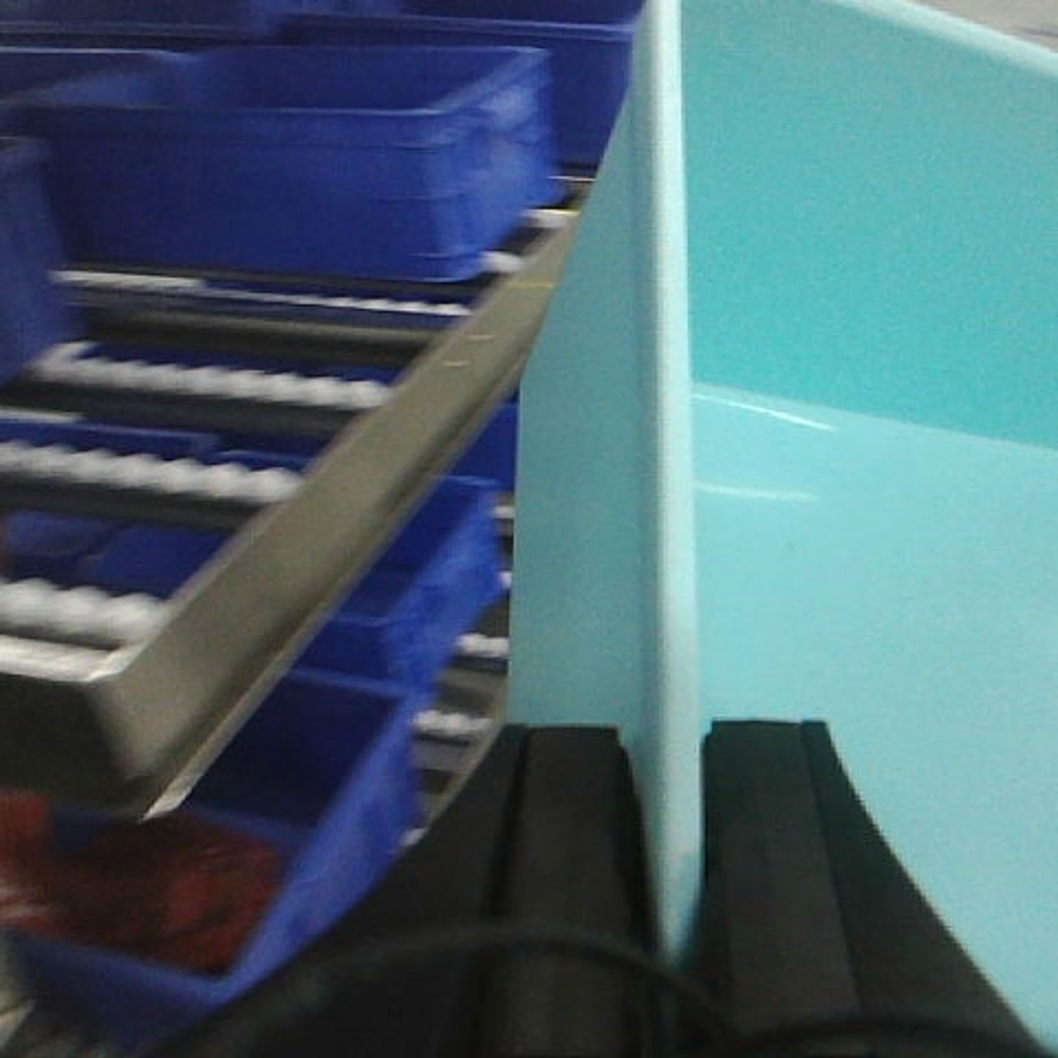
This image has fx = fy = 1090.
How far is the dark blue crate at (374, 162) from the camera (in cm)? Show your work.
Actual size ≈ 44.1 cm
Opposite edges: (55, 160), (551, 164)
Size in the image = sqrt((551 - 55)^2 + (164 - 160)^2) = 496 px
Depth = focal length * actual size / size in the image = 1090 * 44.1 / 496 = 96.9 cm
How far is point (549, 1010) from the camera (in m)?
0.073
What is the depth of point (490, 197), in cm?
98.0
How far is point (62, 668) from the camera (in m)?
0.500
